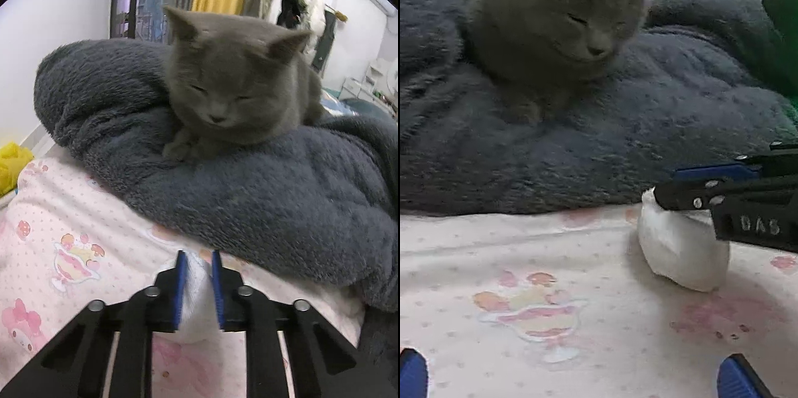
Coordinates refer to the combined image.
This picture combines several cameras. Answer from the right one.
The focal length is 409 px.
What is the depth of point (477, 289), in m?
0.201
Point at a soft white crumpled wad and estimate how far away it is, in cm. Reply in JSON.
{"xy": [682, 250], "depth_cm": 21.7}
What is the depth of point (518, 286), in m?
0.211
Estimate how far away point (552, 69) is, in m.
0.273
